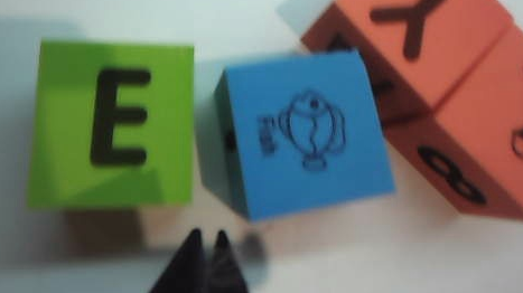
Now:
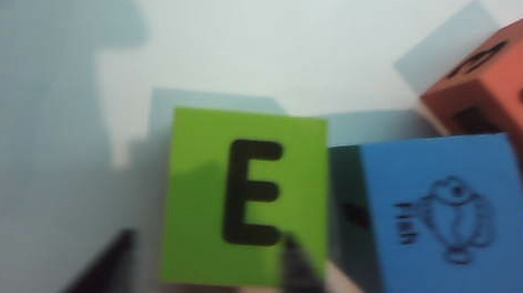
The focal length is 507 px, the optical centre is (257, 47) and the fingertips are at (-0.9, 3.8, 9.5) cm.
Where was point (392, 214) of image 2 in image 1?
[254, 128]
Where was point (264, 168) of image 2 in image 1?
[133, 95]
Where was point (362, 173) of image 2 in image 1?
[228, 94]
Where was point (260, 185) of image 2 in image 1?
[128, 111]
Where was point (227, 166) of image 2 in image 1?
[95, 94]
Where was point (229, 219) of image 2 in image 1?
[97, 144]
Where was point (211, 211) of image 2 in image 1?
[79, 138]
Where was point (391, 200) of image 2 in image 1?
[253, 116]
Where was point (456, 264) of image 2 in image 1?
[313, 171]
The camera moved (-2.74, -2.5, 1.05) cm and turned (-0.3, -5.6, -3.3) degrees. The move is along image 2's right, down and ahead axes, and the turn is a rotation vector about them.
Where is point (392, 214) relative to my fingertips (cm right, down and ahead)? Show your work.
Match in image 1: (254, 128)
Lens distortion: small
Without the rotation = (254, 128) rotated by (0.3, 5.6, 3.3) degrees = (299, 127)
Parallax in x = 299 - 392 = -93 px
Pixels from centre = 299 - 257 = 42 px
Depth = (focal length × move right - pixels from centre × move ahead) / parallax = (507 × (-2.74) - 42 × 1.05) / (-93) = (-1389.18 - 44.1) / (-93) = -1433.28 / (-93) = 15.4 cm
Right of the camera = (x - centre x) × depth / focal length = (392 - 257) × 15.4 / 507 = 4.1 cm
Down from the camera = (y - centre y) × depth / focal length = (214 - 47) × 15.4 / 507 = 5.1 cm
Offset = (right, down, depth) - fingertips = (4.1, 5.1, 15.4) - (-0.9, 3.8, 9.5) = (5.0, 1.3, 5.9) cm
Between the fingers? no
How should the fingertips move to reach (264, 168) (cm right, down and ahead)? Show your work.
Match in image 1: (133, 95)
Lens distortion: small
Without the rotation = (133, 95) rotated by (0.3, 5.6, 3.3) degrees = (182, 86)
Parallax in x = 182 - 264 = -82 px
Pixels from centre = 182 - 257 = -75 px
Depth = (focal length × move right - pixels from centre × move ahead) / parallax = (507 × (-2.74) - (-75) × 1.05) / (-82) = (-1389.18 - (-78.75)) / (-82) = -1310.43 / (-82) = 16.0 cm
Right of the camera = (x - centre x) × depth / focal length = (264 - 257) × 16.0 / 507 = 0.2 cm
Down from the camera = (y - centre y) × depth / focal length = (168 - 47) × 16.0 / 507 = 3.8 cm
Offset = (right, down, depth) - fingertips = (0.2, 3.8, 16.0) - (-0.9, 3.8, 9.5) = (1.1, 0.0, 6.5) cm
Between the fingers? no
